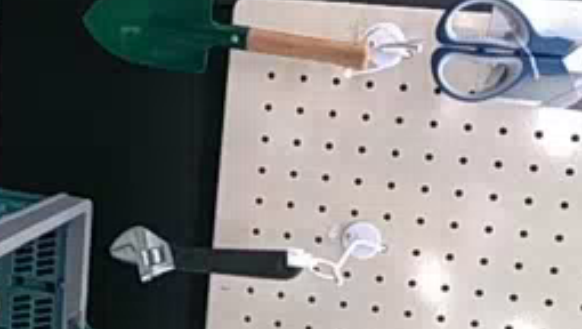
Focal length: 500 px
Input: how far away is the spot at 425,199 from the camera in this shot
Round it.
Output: 48 centimeters.
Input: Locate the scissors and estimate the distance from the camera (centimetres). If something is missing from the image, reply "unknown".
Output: 487,49, 39 centimeters
